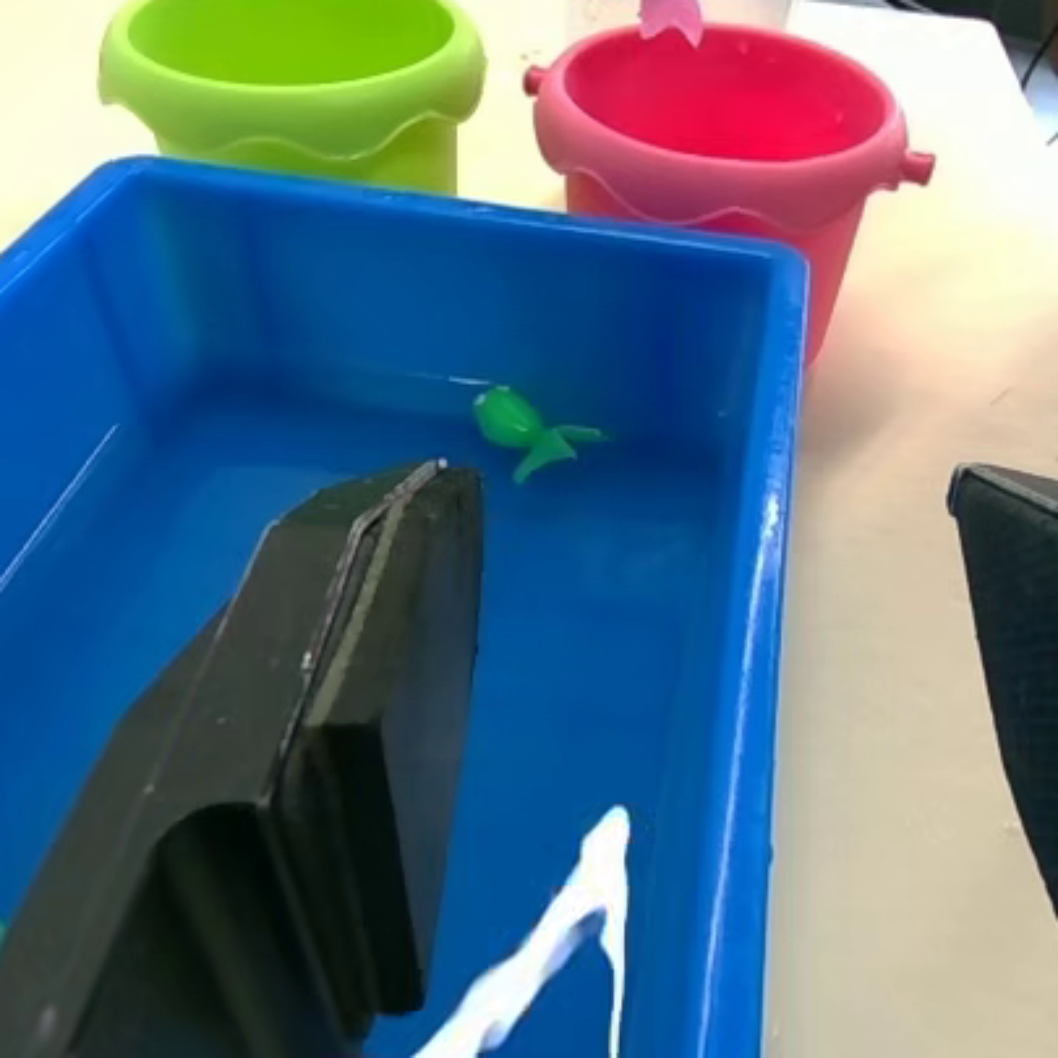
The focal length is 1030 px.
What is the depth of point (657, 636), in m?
0.257
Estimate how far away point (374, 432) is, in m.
0.303
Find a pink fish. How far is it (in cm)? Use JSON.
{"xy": [670, 3], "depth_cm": 34.0}
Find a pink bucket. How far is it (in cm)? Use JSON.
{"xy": [756, 131], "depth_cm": 36.8}
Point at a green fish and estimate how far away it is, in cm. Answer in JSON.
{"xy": [508, 419], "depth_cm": 29.6}
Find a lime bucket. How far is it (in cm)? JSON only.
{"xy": [374, 95], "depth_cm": 30.4}
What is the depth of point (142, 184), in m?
0.274
